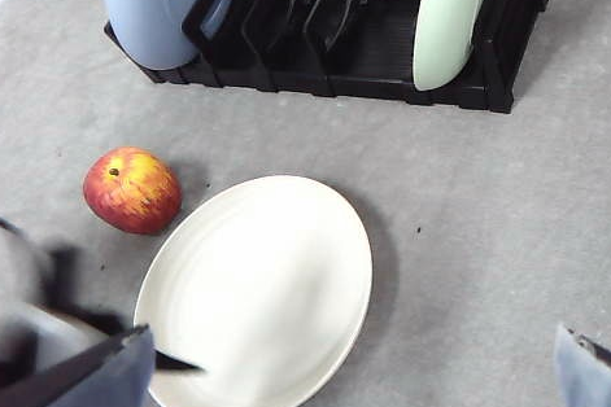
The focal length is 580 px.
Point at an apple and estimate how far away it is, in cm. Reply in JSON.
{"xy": [131, 189], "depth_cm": 48.7}
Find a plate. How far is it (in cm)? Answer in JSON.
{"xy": [256, 290], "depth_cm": 46.7}
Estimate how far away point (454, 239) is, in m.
0.428
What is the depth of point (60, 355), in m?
0.277
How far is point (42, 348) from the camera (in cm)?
28.2
